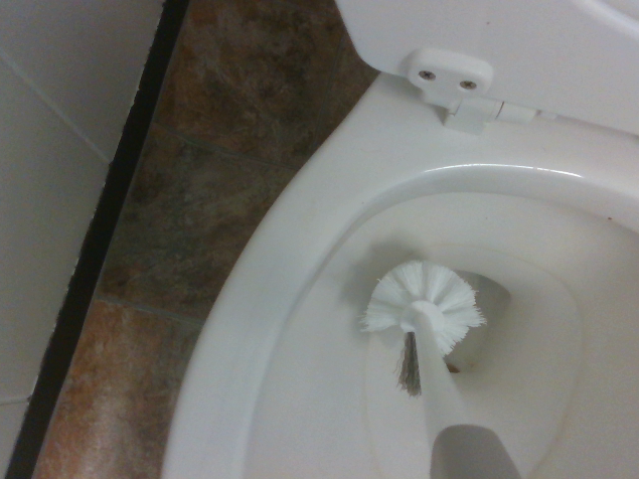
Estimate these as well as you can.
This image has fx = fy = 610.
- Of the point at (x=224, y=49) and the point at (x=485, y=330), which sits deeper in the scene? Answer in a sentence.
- Comparing the point at (x=224, y=49) with the point at (x=485, y=330), the object at greater depth is the point at (x=224, y=49).
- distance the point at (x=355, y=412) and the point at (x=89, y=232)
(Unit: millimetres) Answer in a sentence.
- The estimated distance from the point at (x=89, y=232) to the point at (x=355, y=412) is 321 mm.
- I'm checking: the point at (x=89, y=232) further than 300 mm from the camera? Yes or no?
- yes
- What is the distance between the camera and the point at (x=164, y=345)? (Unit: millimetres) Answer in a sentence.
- The camera sees the point at (x=164, y=345) at a depth of 648 mm.
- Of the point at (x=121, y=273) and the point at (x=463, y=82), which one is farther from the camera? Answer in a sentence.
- Between the point at (x=463, y=82) and the point at (x=121, y=273), the object deeper in the scene is the point at (x=121, y=273).
